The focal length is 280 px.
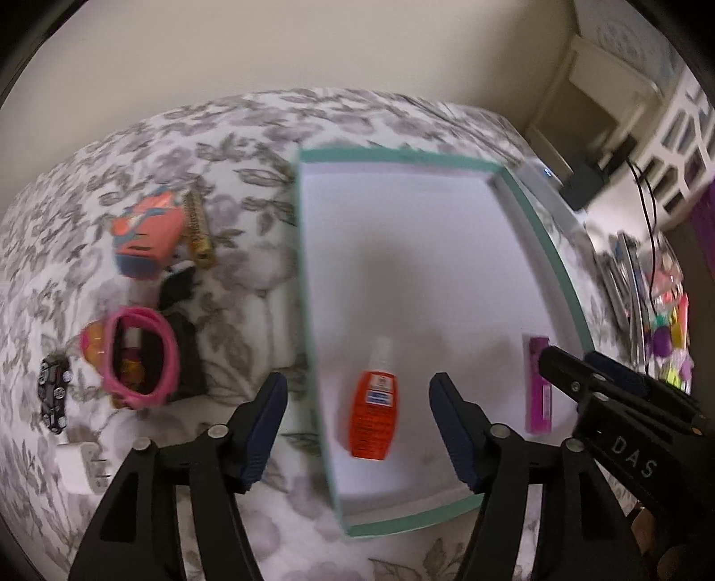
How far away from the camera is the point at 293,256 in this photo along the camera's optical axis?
20.7 cm

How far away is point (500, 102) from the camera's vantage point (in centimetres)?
38.3

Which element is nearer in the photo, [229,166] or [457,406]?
[457,406]

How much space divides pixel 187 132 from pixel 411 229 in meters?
0.337

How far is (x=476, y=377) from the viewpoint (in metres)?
0.180

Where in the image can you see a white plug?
(80, 465)

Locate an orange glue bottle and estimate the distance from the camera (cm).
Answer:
(373, 410), 14.5 cm

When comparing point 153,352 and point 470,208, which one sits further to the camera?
point 470,208

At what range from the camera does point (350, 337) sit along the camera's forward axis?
0.183 meters

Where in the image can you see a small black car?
(53, 393)

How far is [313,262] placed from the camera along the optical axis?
0.203m

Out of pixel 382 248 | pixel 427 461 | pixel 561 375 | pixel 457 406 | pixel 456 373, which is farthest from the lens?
pixel 382 248

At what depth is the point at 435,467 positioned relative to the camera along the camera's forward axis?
0.501ft

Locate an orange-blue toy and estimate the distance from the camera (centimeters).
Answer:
[148, 236], 13.8 centimeters

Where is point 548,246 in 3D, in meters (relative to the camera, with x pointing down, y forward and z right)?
(-0.060, 0.216, 0.188)

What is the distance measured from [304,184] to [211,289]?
0.416 feet

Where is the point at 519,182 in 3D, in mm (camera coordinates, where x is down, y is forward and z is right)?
(-170, 297, 221)

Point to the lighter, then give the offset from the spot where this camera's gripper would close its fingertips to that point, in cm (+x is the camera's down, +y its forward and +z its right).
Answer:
(539,389), offset (2.9, 4.1, 14.2)

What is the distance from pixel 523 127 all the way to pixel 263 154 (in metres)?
0.563

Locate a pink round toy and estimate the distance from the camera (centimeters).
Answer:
[138,357], 12.9 centimeters

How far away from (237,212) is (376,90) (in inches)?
13.59

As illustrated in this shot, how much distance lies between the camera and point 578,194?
9.20 inches

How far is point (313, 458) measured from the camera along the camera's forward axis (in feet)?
0.495
